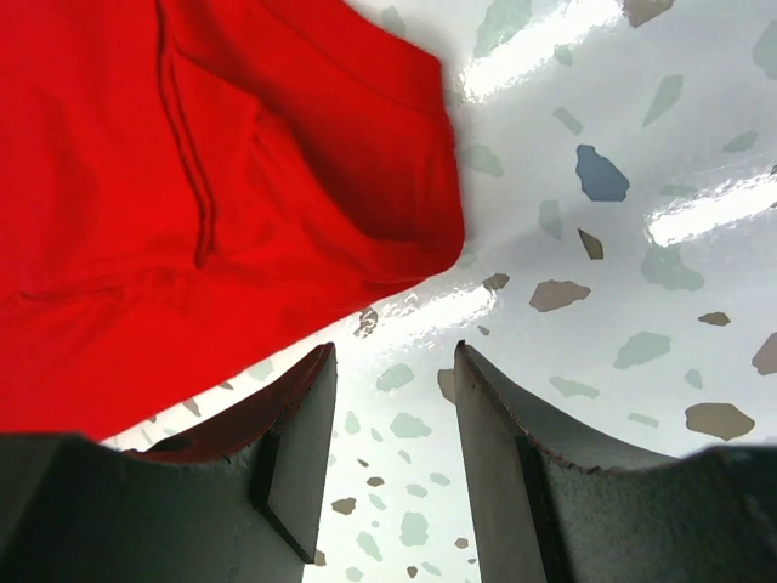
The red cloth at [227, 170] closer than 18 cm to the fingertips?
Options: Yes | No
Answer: Yes
